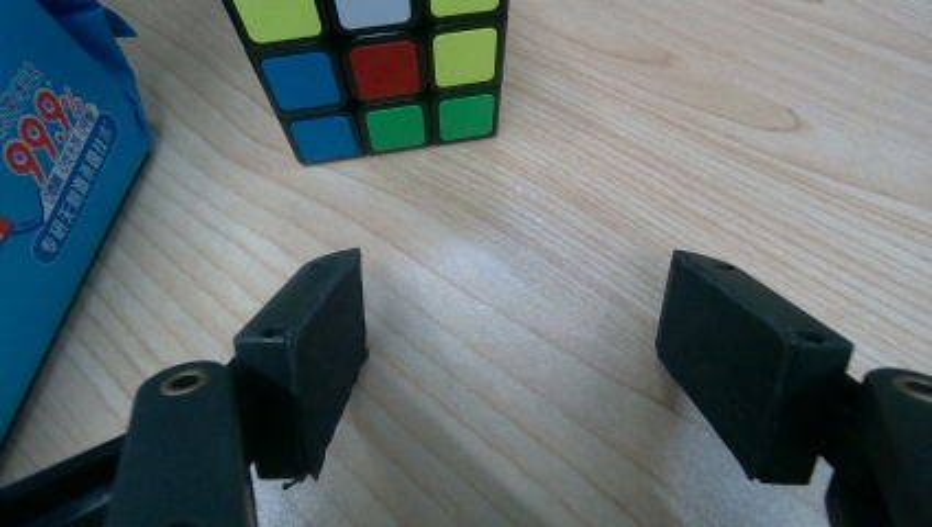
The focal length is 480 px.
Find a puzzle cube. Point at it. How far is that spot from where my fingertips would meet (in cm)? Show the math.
Where the fingertips would meet: at (503, 291), depth ≈ 11.2 cm
Puzzle cube: at (379, 69), depth ≈ 10.9 cm
Ahead = object depth − fingertip depth = 10.9 − 11.2 = -0.3 cm
Right of the fingertips ≈ -2.9 cm
Down from the fingertips ≈ -5.1 cm
Straight-line distance = √(ahead² + right² + down²) = √((-0.3)² + (-2.9)² + (-5.1)²) = 5.9 cm
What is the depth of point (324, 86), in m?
0.111
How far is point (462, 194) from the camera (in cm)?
12.6
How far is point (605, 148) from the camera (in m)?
0.133
